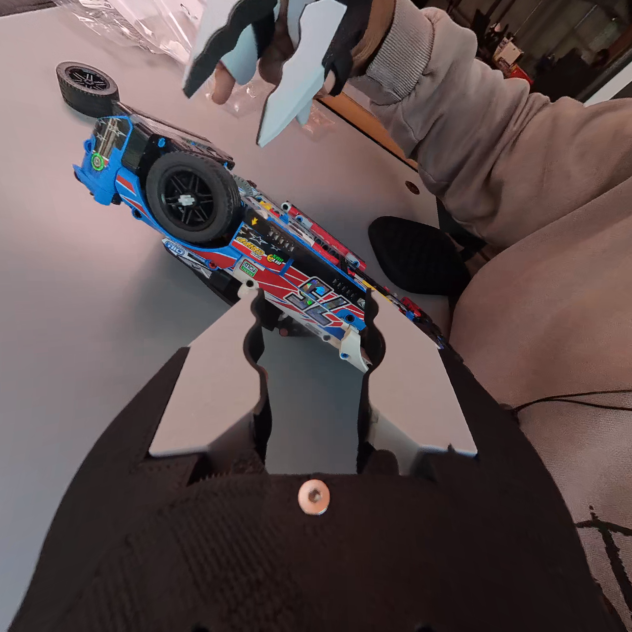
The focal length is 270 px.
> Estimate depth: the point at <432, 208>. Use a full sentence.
The camera depth at the point at <432, 208> is 20.4 inches.
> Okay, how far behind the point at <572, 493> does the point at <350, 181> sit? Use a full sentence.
The extra depth of the point at <350, 181> over the point at <572, 493> is 9.2 inches.
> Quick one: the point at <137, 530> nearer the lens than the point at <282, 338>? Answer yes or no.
Yes.
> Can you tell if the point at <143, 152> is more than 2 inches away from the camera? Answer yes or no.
Yes.
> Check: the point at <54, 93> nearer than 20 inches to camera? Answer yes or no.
Yes.
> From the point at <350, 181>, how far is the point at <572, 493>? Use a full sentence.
The vector from the point at <350, 181> to the point at <572, 493> has a length of 16.9 inches.
